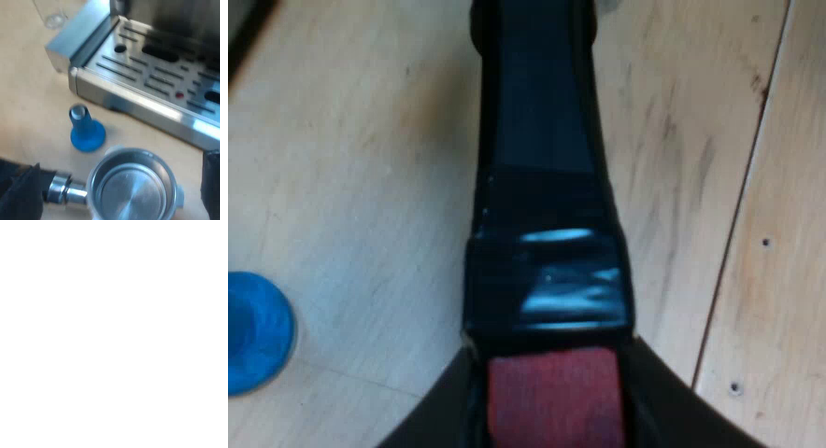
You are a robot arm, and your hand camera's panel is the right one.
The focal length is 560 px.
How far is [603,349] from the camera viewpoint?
0.285 ft

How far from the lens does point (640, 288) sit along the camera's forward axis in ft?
0.845

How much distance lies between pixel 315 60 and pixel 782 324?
0.256m

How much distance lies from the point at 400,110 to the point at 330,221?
0.065 m

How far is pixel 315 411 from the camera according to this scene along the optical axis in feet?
0.764

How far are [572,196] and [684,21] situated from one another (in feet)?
0.824

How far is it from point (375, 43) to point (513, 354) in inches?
9.79

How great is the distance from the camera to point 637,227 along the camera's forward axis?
26.7 cm

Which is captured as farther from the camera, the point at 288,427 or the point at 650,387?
the point at 288,427

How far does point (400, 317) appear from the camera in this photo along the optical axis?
247 mm

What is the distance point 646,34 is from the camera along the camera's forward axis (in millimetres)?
304

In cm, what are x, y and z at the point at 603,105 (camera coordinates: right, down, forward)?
(3.5, -6.7, 28.8)

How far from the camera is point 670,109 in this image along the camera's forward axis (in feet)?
0.948

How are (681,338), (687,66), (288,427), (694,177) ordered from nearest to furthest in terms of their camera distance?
1. (288,427)
2. (681,338)
3. (694,177)
4. (687,66)

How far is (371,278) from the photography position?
252 mm

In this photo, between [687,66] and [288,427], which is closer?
[288,427]

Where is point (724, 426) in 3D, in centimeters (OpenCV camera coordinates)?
(2.4, 2.4, 7.2)

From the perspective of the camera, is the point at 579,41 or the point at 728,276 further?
the point at 728,276

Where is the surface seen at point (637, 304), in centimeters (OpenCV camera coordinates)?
(4.6, 3.0, 25.5)

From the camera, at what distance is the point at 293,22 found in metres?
0.291

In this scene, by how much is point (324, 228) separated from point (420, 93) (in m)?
0.082

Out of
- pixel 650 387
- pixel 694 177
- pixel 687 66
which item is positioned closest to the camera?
pixel 650 387

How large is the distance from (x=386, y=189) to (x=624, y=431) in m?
0.206
